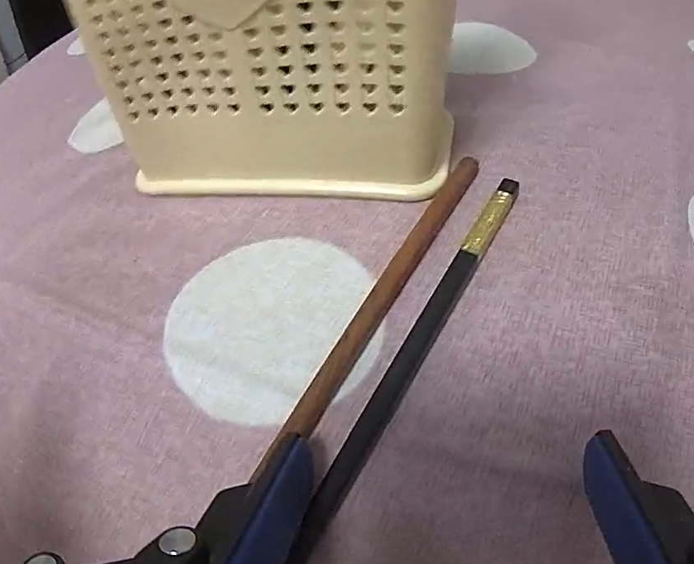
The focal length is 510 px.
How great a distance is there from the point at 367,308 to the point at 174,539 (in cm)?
9.0

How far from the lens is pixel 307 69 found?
152mm

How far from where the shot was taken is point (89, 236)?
19.6cm

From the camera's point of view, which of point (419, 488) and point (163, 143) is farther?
point (163, 143)

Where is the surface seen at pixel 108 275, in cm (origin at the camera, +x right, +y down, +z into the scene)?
(-9.2, -0.3, 17.9)

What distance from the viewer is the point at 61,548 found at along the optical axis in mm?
115

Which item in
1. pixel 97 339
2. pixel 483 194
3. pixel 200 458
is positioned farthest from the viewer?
pixel 483 194

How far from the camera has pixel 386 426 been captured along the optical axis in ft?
0.425

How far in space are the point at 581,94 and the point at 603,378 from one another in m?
0.163

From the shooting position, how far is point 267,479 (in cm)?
9.7

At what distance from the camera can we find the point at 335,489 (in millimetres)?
120

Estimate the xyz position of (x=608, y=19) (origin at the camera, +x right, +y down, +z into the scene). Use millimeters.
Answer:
(176, -193, 294)

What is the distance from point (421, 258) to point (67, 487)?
0.442ft

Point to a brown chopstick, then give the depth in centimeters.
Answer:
(378, 304), 15.1 centimeters

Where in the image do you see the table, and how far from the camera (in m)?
(614, 313), 0.141 m

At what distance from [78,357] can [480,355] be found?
13.3cm

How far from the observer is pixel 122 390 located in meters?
0.147

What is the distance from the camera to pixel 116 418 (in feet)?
0.463

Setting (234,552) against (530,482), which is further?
(530,482)

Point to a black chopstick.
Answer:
[414,344]
